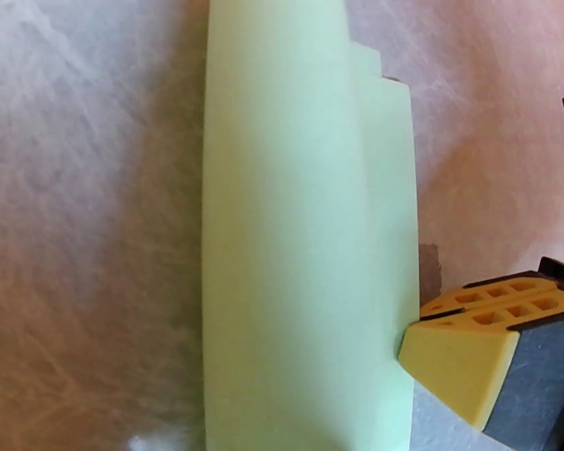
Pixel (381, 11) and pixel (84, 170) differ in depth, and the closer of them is pixel (84, 170).
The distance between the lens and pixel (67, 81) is 8.1 centimetres.
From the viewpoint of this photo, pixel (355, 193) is 9.0 centimetres away.
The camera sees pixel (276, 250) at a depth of 8.2 centimetres.
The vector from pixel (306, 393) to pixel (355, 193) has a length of 4.0 centimetres.
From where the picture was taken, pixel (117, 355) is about 9.1 centimetres away.
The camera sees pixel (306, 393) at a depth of 8.3 centimetres.
